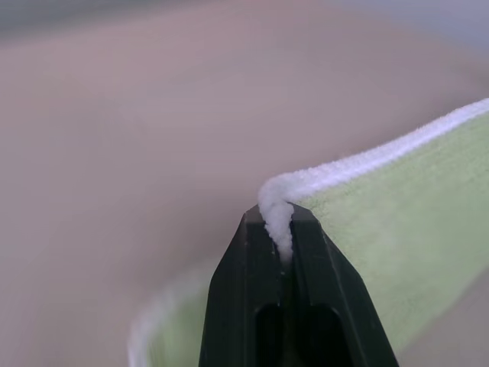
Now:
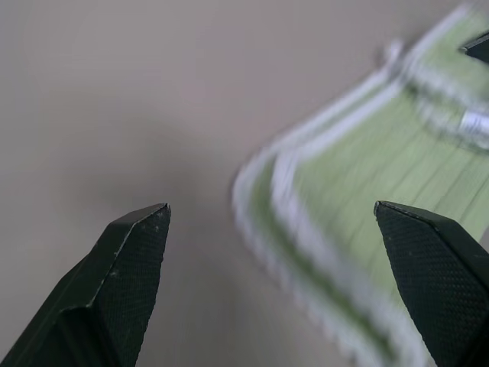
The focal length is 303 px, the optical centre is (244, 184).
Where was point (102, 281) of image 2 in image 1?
on the gripper
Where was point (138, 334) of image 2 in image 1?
on the gripper
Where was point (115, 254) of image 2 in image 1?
on the gripper
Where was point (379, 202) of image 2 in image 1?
on the gripper
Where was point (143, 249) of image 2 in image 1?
on the gripper
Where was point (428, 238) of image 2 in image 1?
on the gripper
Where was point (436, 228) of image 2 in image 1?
on the gripper
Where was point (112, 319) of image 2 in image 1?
on the gripper
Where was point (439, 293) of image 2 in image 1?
on the gripper
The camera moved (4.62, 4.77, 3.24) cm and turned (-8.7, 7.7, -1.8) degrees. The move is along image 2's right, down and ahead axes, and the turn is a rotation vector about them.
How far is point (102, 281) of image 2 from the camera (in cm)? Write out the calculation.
Match in image 1: it moves with the camera, so can't triangulate
Depth ~ 5.9 cm
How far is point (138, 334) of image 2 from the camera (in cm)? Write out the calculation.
Match in image 1: it moves with the camera, so can't triangulate
Depth ~ 7.2 cm
